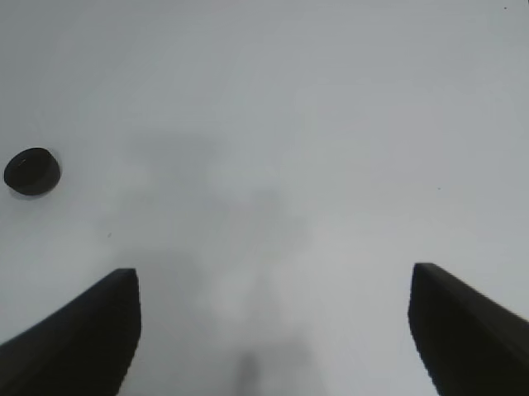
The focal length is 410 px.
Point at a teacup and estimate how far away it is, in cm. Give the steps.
Pixel: (31, 170)
Edge pixels: (15, 156), (50, 190)
Size in pixels = √((50 - 15)² + (190 - 156)²) = 49 px
Real size ≈ 4.6 cm
Depth = focal length × real size / size in pixels = 410 × 4.6 / 49 = 38.5 cm
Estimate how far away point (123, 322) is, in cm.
10.8
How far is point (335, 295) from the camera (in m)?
0.337
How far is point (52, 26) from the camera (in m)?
0.520
